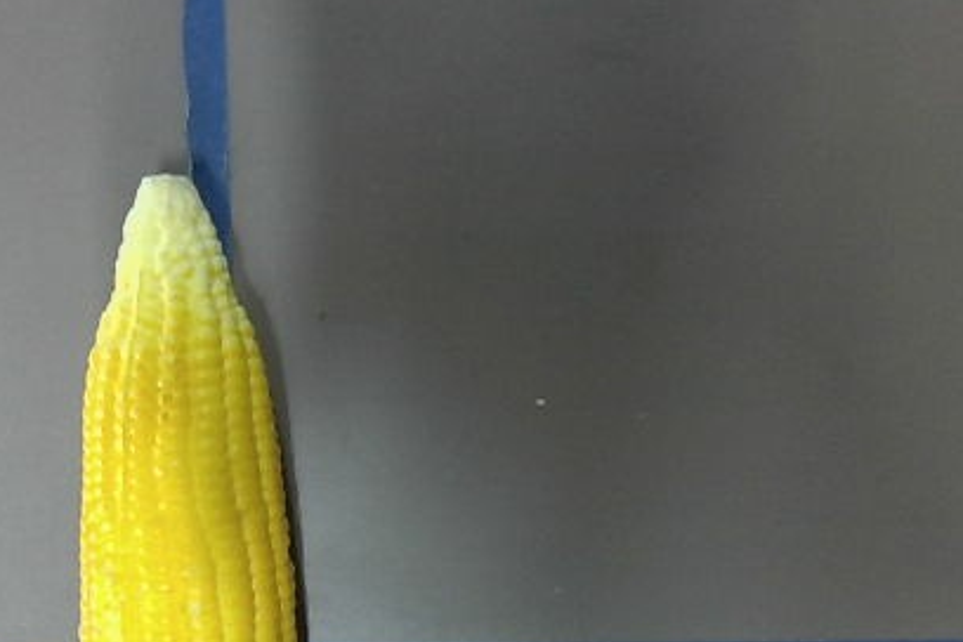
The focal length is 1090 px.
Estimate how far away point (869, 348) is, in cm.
27.8
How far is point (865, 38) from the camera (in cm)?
26.3
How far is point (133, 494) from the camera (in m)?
0.235
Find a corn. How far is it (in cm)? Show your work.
Pixel: (190, 600)
Edge pixels: (84, 580), (291, 568)
Size in the image = sqrt((291 - 84)**2 + (580 - 568)**2) = 207 px
Physical size ~ 4.6 cm
Depth = focal length * physical size / size in the image = 1090 * 4.6 / 207 = 24.2 cm
